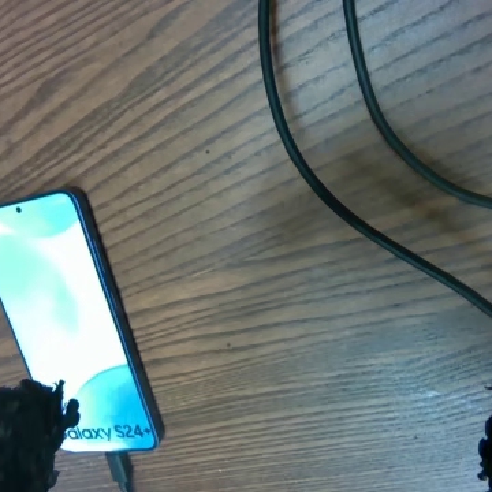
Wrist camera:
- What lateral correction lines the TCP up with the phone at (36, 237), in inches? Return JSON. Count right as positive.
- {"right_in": -5.3}
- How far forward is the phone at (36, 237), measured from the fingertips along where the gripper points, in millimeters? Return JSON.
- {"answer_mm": 147}
